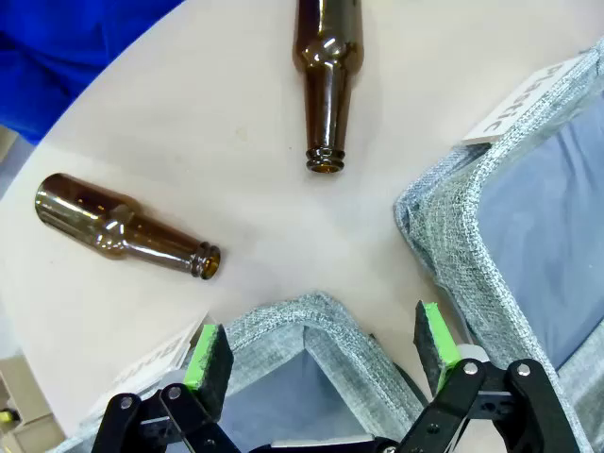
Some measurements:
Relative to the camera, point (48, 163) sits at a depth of 30 cm.
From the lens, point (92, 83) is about 30 cm away.
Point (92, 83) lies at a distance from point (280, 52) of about 21 cm.
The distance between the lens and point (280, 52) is 26 cm.
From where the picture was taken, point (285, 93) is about 26 cm away.
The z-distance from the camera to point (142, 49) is 29 cm.
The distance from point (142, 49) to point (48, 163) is 16 cm.
